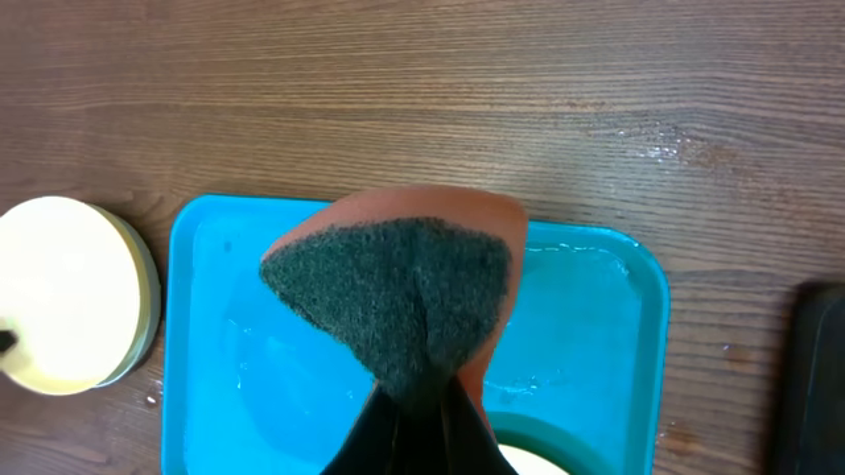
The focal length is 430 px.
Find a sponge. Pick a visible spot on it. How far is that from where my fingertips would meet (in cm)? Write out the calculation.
Where the fingertips would meet: pixel (417, 393), depth ≈ 9.5 cm
Sponge: pixel (394, 283), depth ≈ 8.2 cm
Forward = object depth − fingertip depth = 8.2 − 9.5 = -1.3 cm
Right of the fingertips ≈ -0.5 cm
Down from the fingertips ≈ -2.6 cm
Distance = √(forward² + right² + down²) = √((-1.3)² + (-0.5)² + (-2.6)²) = 2.9 cm
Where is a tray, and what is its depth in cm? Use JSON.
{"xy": [268, 387], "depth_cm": 38.3}
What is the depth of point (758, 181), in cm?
26.6
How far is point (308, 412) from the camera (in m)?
0.371
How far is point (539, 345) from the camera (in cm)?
30.9
